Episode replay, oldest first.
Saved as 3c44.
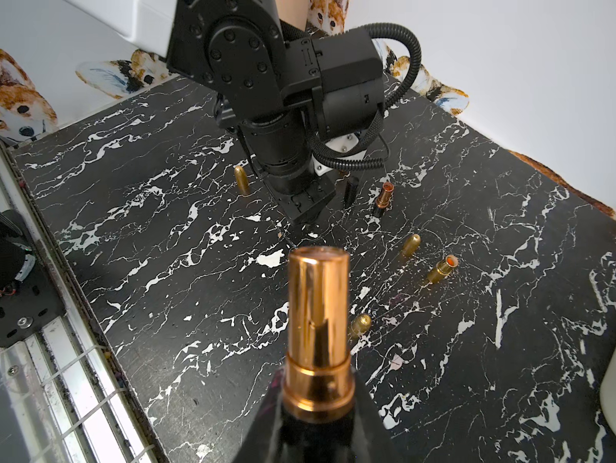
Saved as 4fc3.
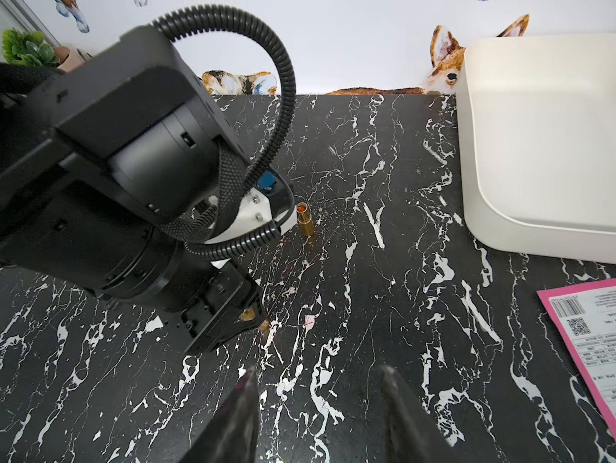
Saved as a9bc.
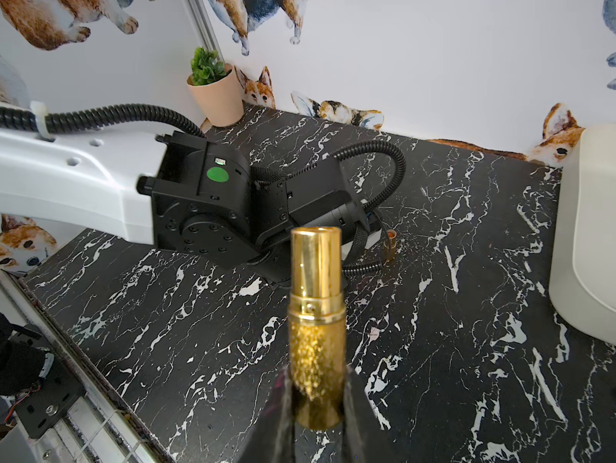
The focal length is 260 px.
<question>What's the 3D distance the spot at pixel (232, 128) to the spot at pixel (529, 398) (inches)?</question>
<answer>33.2</answer>
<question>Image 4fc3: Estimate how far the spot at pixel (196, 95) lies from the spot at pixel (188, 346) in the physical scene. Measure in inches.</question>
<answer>6.1</answer>
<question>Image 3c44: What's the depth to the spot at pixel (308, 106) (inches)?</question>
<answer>8.0</answer>
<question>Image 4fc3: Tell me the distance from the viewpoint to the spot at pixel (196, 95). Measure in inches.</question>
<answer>4.6</answer>
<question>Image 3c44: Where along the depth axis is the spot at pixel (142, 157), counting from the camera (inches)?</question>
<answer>19.1</answer>
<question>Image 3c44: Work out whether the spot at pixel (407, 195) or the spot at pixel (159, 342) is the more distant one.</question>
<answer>spot at pixel (407, 195)</answer>
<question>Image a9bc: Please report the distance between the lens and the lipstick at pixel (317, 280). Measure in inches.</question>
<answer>3.1</answer>
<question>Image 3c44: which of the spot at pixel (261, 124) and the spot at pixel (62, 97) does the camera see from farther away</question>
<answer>spot at pixel (62, 97)</answer>
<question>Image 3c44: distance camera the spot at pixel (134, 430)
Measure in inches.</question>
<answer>11.8</answer>
